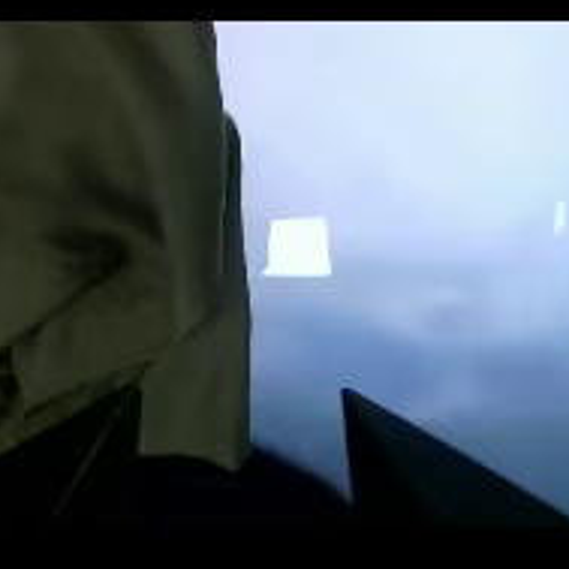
Could you figure out which of pixel (540,422) and pixel (121,416) is farther away?
pixel (540,422)
the depth at pixel (447,419), in cm? Number only.
33.7
What is the distance between the camera and pixel (525,510), in cm? Number only.
10.8
distance from pixel (438,471) to pixel (525,510), in cm? Number only.
1.6
